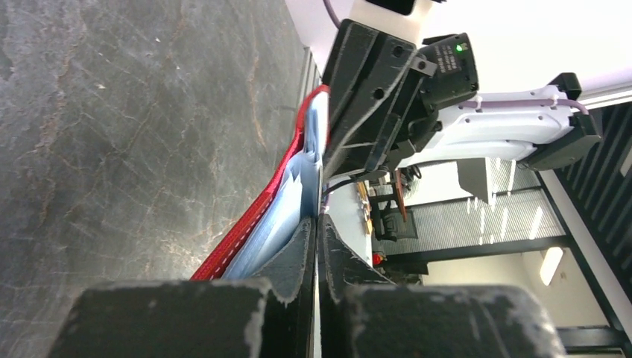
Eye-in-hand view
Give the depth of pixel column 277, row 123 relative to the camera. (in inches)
17.2
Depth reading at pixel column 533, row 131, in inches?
15.9
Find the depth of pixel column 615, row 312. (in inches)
134.3
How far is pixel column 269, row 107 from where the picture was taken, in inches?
16.5
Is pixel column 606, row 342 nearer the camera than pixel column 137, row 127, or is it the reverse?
pixel column 137, row 127
